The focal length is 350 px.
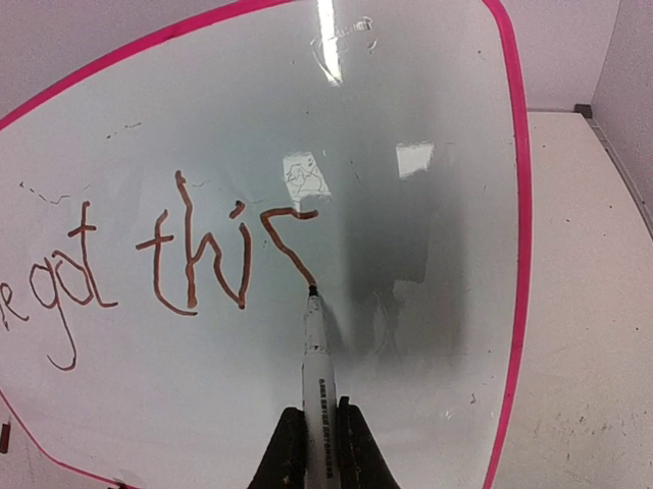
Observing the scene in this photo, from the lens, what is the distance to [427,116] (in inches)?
4.43

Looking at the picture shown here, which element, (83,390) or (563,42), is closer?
(83,390)

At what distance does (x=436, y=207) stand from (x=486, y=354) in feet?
0.240

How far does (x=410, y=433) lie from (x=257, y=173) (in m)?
0.148

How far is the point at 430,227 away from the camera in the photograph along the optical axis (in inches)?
4.95

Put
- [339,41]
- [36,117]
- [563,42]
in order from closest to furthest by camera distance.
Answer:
1. [339,41]
2. [36,117]
3. [563,42]

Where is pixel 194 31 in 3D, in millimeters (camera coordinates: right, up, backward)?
(-48, 81, -110)

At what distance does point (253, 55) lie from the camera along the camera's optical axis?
11.2cm

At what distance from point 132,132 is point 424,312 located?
0.466ft

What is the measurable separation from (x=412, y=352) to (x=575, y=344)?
0.736 feet

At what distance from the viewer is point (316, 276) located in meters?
0.138

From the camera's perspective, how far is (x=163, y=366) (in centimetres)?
16.7

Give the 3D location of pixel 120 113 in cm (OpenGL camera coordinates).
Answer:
(-8.4, 5.5, -12.4)

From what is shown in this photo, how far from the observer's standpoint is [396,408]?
156 mm

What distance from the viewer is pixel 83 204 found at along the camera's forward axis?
14.1cm

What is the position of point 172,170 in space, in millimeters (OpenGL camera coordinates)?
(-59, 30, -130)

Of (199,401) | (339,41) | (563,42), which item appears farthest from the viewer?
(563,42)

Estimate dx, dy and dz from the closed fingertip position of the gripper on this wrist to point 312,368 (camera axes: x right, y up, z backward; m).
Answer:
(-0.004, 0.014, -0.008)

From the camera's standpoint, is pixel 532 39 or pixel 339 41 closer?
pixel 339 41

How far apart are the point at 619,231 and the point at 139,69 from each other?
45.4 centimetres

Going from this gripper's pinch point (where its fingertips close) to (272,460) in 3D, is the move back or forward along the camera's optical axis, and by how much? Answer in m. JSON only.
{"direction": "back", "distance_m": 0.030}

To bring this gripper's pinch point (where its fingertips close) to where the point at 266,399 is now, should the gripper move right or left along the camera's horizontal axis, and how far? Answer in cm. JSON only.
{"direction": "left", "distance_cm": 2.9}

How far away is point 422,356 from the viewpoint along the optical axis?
0.145 m

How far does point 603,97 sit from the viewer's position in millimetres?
378

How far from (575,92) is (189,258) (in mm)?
581

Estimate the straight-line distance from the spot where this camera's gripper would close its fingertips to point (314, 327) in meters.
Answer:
0.036

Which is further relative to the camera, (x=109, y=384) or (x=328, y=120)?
(x=109, y=384)
